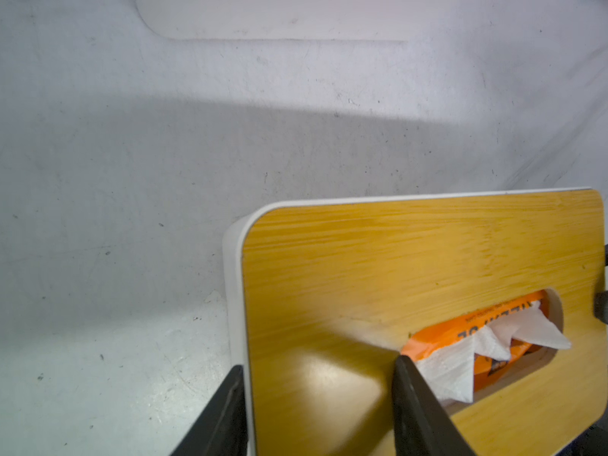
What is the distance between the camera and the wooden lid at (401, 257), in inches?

About 3.5 in.

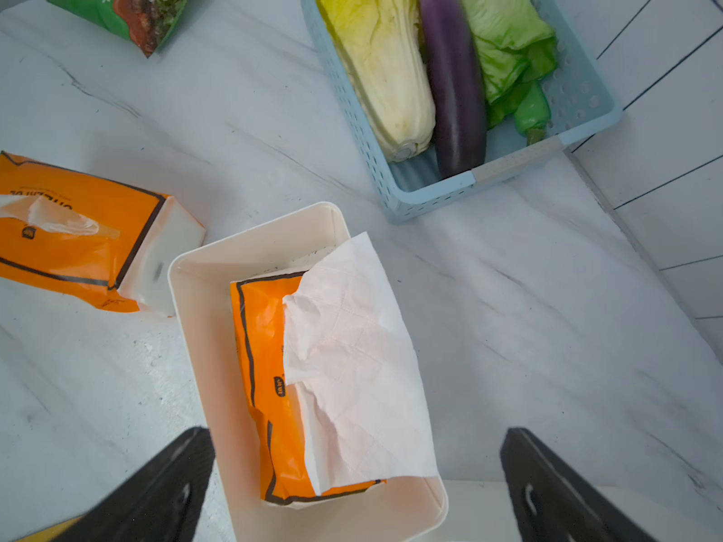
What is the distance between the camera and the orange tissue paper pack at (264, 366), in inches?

About 8.4 in.

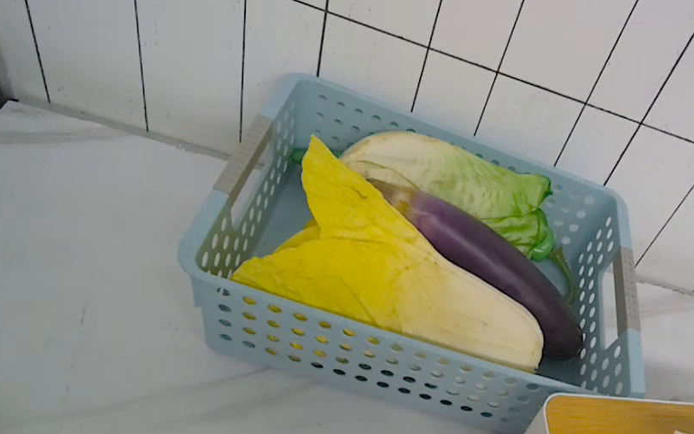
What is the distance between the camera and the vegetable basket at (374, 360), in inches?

About 14.2 in.

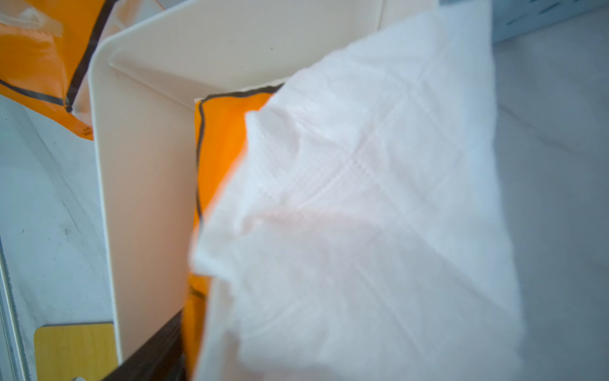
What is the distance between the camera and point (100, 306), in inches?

About 8.2 in.

